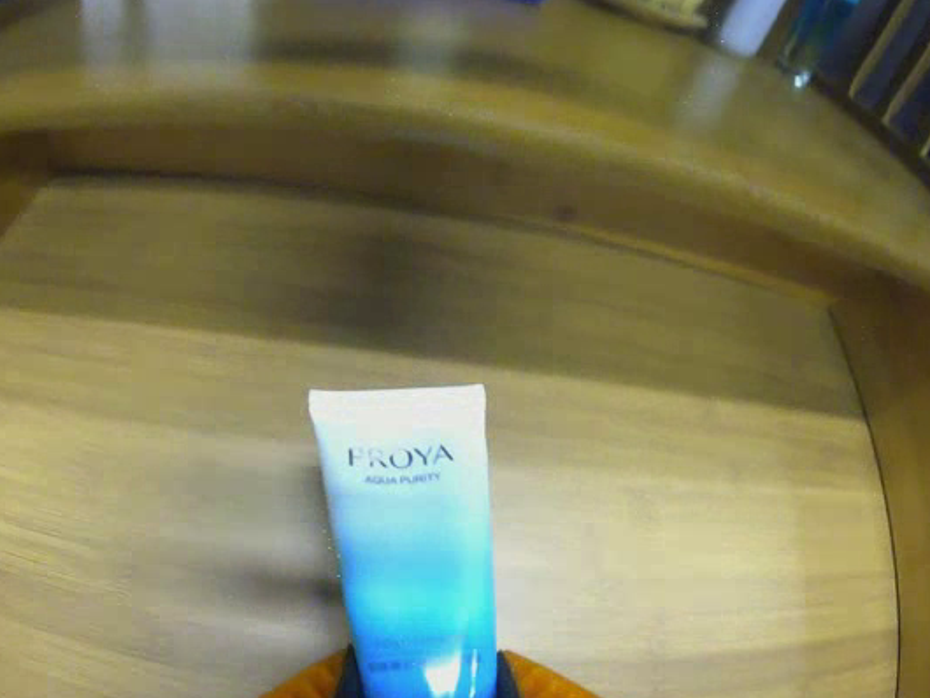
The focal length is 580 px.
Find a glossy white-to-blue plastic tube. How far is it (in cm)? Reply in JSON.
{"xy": [414, 574], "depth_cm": 11.7}
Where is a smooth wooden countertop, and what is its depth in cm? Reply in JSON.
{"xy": [344, 99], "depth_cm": 12.8}
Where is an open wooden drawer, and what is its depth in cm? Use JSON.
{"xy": [79, 504], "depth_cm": 17.4}
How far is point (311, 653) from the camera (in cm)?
16.5
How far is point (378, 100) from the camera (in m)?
0.13
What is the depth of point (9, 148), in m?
0.19
